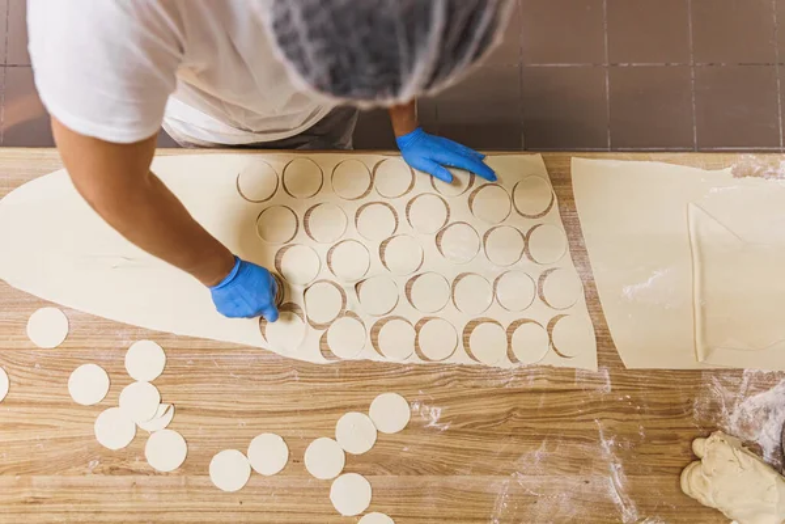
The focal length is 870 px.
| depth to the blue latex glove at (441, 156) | 153.6 cm |
